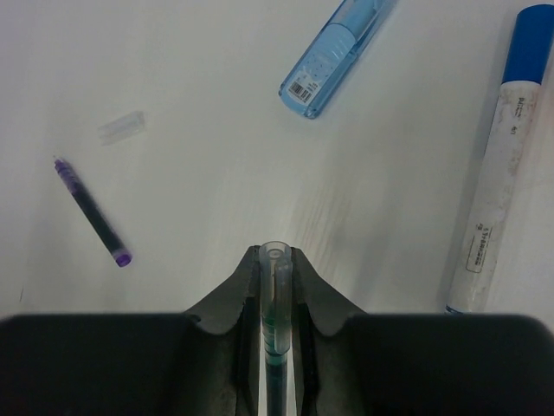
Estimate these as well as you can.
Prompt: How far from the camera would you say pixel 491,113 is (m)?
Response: I'd say 0.157 m.

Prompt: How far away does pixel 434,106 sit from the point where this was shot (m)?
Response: Close to 0.167 m.

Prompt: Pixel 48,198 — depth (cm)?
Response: About 30.1 cm.

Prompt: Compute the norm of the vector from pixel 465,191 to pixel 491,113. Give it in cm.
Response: roughly 3.8 cm

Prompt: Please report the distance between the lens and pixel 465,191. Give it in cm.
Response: I'd estimate 16.2 cm.

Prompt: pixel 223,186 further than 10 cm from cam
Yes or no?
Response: yes

